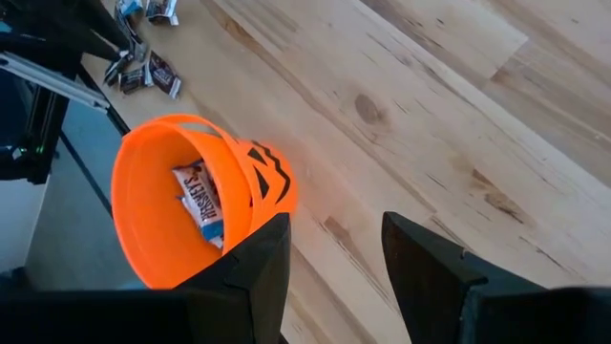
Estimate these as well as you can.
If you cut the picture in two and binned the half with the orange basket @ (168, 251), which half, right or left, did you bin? Left.
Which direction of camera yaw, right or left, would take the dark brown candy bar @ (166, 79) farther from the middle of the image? Right.
